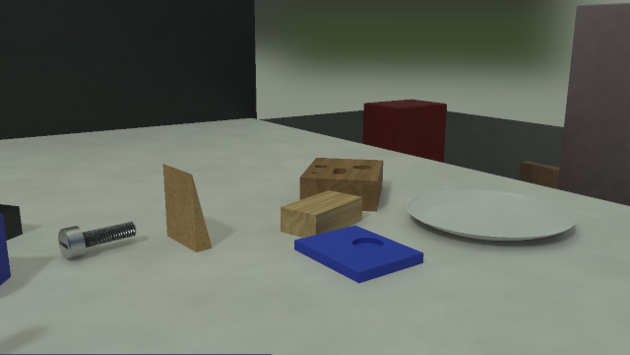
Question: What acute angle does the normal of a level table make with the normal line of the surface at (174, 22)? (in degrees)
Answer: 90°.

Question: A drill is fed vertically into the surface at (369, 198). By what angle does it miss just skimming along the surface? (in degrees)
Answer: 0°.

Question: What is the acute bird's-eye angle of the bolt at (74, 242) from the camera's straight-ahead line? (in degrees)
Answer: 47°.

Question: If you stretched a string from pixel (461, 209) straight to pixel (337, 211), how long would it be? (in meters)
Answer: 0.13 metres.

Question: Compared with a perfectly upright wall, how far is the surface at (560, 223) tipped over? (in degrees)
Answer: 64°.

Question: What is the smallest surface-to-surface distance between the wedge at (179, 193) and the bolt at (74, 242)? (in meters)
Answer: 0.03 metres.

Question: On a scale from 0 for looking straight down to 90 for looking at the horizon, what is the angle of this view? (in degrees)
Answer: 76°.

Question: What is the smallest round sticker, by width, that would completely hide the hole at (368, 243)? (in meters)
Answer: 0.02 metres.

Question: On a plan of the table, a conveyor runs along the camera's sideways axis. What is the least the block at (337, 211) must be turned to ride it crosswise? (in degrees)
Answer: 37°.

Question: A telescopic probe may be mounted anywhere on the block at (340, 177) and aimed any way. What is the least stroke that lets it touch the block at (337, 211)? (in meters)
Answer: 0.01 metres.

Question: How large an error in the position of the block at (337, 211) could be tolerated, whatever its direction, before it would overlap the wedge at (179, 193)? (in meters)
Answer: 0.06 metres.

